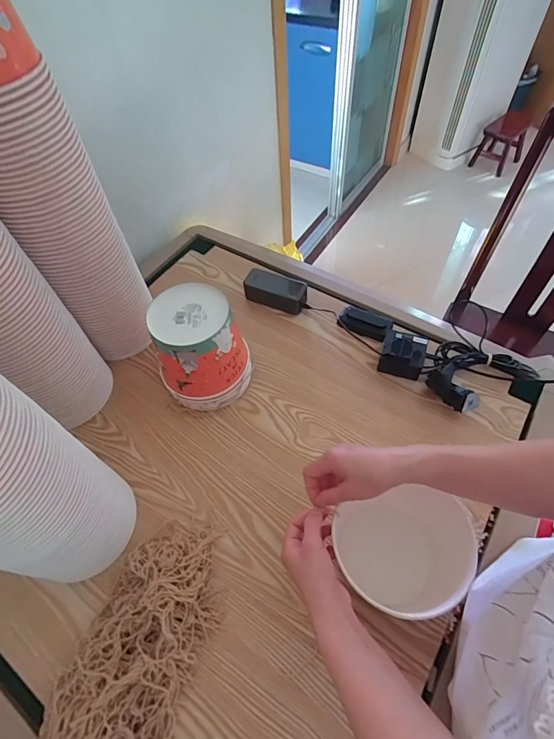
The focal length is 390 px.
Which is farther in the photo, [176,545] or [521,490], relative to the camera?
[176,545]

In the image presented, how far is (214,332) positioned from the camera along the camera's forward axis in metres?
0.591

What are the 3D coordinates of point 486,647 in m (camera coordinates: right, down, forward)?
(0.200, 0.264, 0.371)

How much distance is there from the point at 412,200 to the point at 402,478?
227.7 centimetres

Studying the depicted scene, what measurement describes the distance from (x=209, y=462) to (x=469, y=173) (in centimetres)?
257.6

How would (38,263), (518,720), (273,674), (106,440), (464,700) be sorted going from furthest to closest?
(106,440) > (38,263) > (273,674) > (464,700) > (518,720)

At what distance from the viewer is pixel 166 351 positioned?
0.592 metres

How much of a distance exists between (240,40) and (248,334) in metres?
0.881

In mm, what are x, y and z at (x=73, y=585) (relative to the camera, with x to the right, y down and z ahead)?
(-294, 312, 564)

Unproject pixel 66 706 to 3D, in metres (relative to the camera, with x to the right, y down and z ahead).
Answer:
(-0.243, 0.388, 0.450)

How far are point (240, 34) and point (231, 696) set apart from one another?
1441mm

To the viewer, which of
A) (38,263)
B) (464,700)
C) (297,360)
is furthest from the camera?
(297,360)

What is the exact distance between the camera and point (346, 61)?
1902mm

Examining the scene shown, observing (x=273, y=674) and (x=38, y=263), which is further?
(x=38, y=263)

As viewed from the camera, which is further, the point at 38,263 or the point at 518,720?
the point at 38,263

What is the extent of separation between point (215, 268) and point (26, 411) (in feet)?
1.936

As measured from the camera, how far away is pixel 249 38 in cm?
107.1

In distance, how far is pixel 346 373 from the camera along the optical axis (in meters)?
0.743

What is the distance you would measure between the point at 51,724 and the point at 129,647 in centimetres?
10.2

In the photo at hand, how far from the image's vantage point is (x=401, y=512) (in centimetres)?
59.1

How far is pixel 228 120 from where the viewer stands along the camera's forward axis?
52.04 inches

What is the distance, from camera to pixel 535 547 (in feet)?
1.751

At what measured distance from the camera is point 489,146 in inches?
91.88
